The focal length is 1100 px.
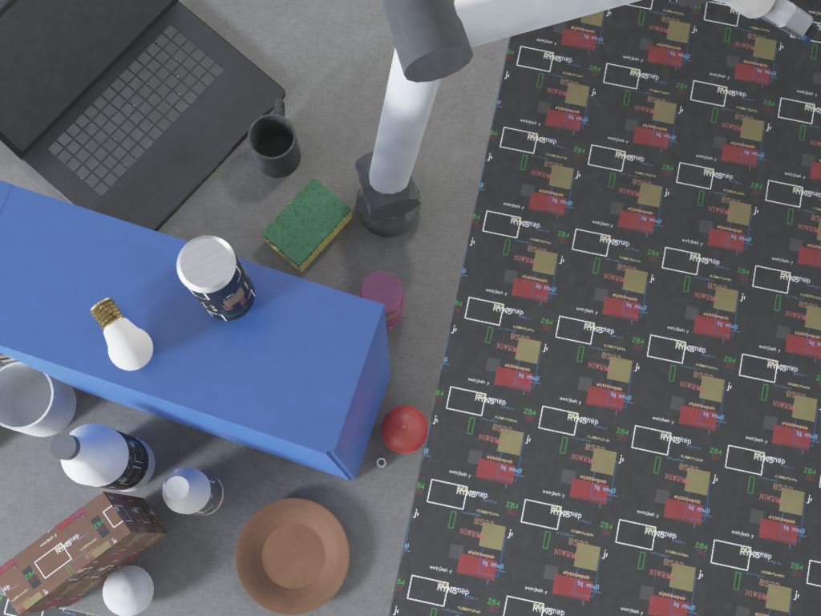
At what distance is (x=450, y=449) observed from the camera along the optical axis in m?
2.326

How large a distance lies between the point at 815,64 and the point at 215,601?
1827 millimetres

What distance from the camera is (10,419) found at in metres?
1.528

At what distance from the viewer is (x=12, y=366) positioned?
147.4 centimetres

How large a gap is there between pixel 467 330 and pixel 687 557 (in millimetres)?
657

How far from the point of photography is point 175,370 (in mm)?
1092

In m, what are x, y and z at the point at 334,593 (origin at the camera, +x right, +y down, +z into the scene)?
(-0.103, 0.388, 1.493)

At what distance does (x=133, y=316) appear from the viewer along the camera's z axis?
110.3cm

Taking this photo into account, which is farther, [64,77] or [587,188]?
[587,188]

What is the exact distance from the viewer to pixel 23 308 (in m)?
1.104

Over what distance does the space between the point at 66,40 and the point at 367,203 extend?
1.633 feet

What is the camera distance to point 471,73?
167.1cm

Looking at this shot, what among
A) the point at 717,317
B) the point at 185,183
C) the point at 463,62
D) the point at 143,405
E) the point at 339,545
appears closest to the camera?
the point at 463,62

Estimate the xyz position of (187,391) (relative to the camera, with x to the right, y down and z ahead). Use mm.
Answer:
(-220, 83, 1087)

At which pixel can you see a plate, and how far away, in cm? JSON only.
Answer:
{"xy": [292, 556], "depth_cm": 151.8}

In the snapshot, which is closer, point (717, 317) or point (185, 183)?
point (185, 183)

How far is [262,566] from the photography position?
1.514 meters

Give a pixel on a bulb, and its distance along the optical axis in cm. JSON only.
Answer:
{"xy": [122, 337], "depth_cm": 105.7}

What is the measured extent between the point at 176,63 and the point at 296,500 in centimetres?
67.6
